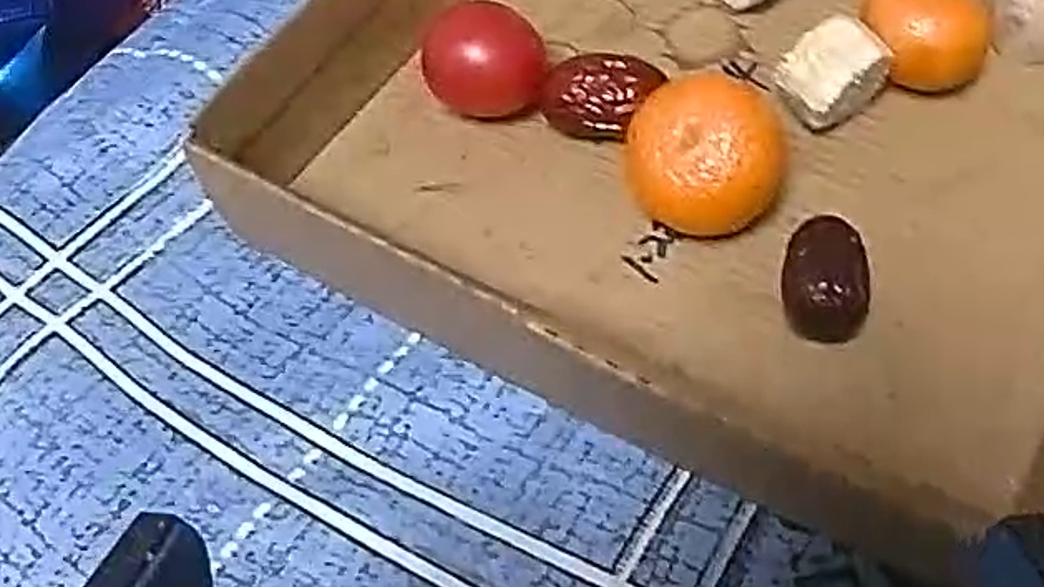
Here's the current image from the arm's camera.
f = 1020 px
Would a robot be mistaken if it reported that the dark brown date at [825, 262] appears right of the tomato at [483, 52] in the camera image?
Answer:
No
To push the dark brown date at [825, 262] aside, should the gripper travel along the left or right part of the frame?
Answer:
Right
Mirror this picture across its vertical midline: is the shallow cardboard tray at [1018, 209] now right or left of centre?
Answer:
Left
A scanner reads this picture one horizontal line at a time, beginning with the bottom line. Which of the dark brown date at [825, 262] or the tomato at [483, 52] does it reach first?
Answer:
The dark brown date
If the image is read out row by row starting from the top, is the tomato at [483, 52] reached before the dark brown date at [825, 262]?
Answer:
Yes
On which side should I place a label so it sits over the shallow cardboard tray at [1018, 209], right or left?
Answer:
Right
